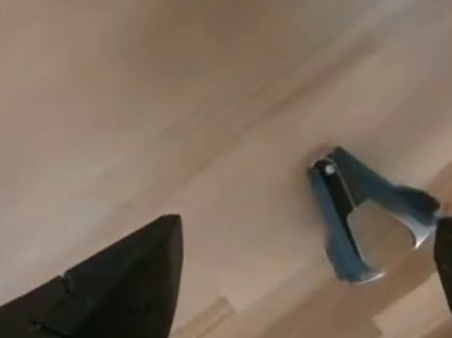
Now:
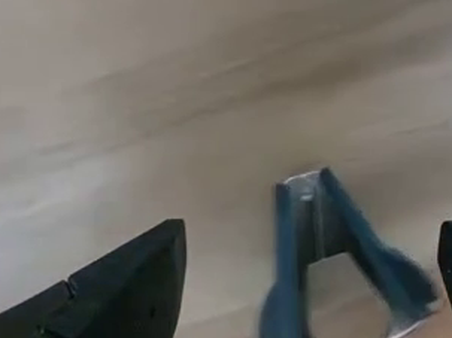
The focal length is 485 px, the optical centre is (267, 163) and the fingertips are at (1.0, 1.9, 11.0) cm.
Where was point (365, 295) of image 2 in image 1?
[391, 221]
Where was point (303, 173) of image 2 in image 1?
[323, 155]
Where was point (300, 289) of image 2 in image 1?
[347, 233]
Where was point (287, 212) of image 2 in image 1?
[319, 186]
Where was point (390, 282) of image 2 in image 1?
[404, 208]
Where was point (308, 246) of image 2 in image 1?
[342, 204]
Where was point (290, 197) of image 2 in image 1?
[318, 175]
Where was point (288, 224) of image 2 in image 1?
[323, 194]
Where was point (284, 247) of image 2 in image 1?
[326, 211]
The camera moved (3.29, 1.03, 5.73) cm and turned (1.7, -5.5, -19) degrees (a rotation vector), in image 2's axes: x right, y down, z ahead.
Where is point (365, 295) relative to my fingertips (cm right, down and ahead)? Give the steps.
In image 1: (391, 221)
Lens distortion: small
Without the rotation = (391, 221) rotated by (-1.7, 5.5, 19) degrees = (413, 284)
Disparity in x = 413 - 365 = 48 px
Pixels from centre = 413 - 267 = 146 px
Depth = (focal length * move right - pixels from centre * move ahead) / disparity = (485 * 3.29 - 146 * 5.73) / 48 = (1595.65 - 836.58) / 48 = 759.07 / 48 = 15.8 cm
Right of the camera = (x - centre x) * depth / focal length = (365 - 267) * 15.8 / 485 = 3.2 cm
Down from the camera = (y - centre y) * depth / focal length = (295 - 163) * 15.8 / 485 = 4.3 cm
Offset = (right, down, depth) - fingertips = (3.2, 4.3, 15.8) - (1.0, 1.9, 11.0) = (2.2, 2.4, 4.8) cm
Would the fingertips close on that exact spot? no
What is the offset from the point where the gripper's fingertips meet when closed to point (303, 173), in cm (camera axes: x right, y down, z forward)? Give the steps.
In image 1: (323, 155)
Lens distortion: small
Without the rotation = (323, 155) rotated by (-1.7, 5.5, 19) degrees = (367, 196)
Disparity in x = 367 - 303 = 64 px
Pixels from centre = 367 - 267 = 100 px
Depth = (focal length * move right - pixels from centre * move ahead) / disparity = (485 * 3.29 - 100 * 5.73) / 64 = (1595.65 - 573) / 64 = 1022.65 / 64 = 16.0 cm
Right of the camera = (x - centre x) * depth / focal length = (303 - 267) * 16.0 / 485 = 1.2 cm
Down from the camera = (y - centre y) * depth / focal length = (173 - 163) * 16.0 / 485 = 0.3 cm
Offset = (right, down, depth) - fingertips = (1.2, 0.3, 16.0) - (1.0, 1.9, 11.0) = (0.2, -1.6, 5.0) cm
Would the fingertips close on that exact spot? no
